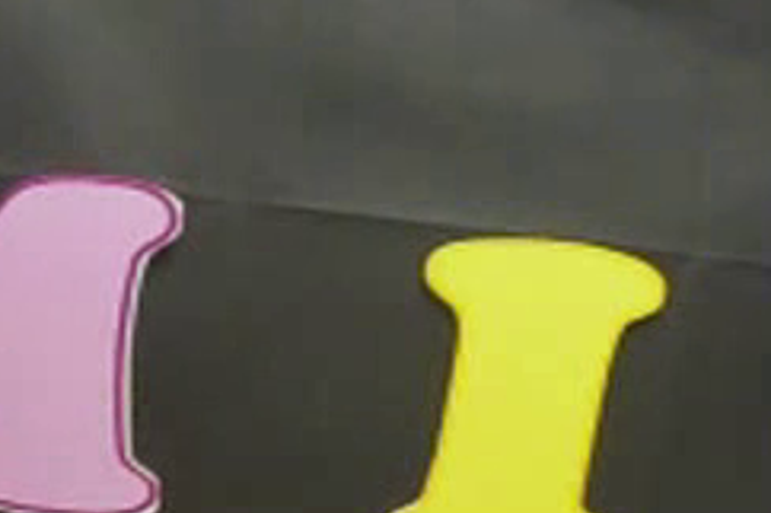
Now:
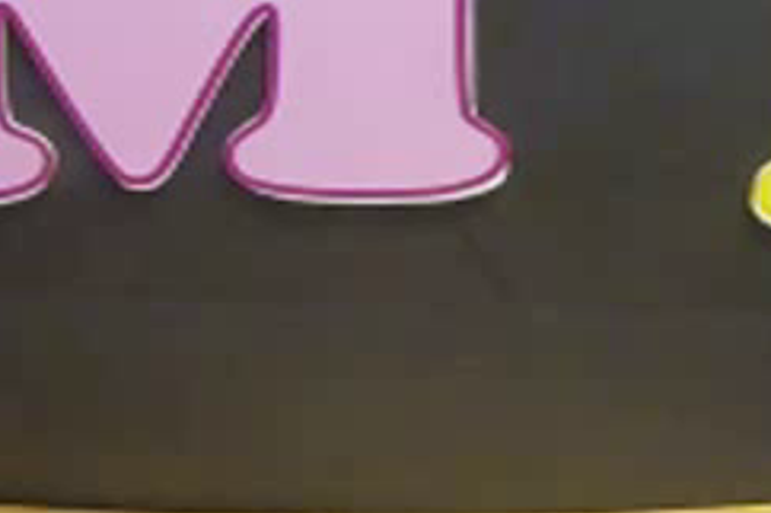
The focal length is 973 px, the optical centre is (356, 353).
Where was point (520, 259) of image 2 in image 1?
out of view
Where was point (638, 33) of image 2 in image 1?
[266, 398]
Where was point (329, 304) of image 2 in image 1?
out of view
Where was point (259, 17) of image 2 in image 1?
out of view
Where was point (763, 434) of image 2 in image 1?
out of view
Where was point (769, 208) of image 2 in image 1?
out of view
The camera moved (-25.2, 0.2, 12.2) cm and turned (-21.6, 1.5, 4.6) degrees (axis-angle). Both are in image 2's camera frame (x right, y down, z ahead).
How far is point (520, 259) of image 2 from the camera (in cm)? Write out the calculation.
Match in image 1: out of view, so can't triangulate
Estimated depth ≈ 59.1 cm
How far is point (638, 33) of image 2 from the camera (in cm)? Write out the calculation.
Match in image 1: (266, 398)
Lens distortion: too large to triangulate
Estimated depth ≈ 51.6 cm
